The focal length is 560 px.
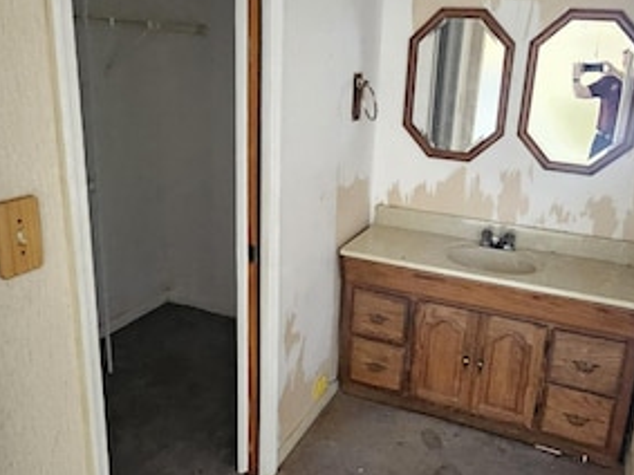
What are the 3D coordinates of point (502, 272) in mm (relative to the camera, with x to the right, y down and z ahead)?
(841, 149, 2463)

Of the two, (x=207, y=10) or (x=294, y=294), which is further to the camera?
(x=207, y=10)

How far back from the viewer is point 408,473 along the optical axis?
2.20 meters

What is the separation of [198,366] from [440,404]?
4.08 ft

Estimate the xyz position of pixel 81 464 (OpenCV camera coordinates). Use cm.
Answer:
(-50, 49, 128)

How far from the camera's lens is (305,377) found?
2.37 metres

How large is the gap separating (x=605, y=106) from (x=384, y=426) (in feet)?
5.49

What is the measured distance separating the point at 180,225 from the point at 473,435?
81.1 inches

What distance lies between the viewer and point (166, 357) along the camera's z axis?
3.04 metres

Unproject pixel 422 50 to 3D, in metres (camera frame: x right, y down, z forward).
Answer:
(0.50, -0.87, 2.55)

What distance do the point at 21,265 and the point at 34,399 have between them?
10.9 inches

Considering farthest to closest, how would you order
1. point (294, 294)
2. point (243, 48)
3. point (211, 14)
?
1. point (211, 14)
2. point (294, 294)
3. point (243, 48)

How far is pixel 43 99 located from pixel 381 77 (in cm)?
186

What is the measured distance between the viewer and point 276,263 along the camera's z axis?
6.35 feet

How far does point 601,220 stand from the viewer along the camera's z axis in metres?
2.40

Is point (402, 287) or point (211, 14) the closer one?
point (402, 287)

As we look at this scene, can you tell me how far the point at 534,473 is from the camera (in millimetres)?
2212

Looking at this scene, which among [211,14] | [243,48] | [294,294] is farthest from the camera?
[211,14]

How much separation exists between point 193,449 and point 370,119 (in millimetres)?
1609

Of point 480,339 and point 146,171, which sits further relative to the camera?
point 146,171

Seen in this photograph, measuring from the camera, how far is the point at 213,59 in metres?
3.08

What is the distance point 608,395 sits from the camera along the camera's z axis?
84.6 inches

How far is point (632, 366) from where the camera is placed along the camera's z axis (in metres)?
2.07
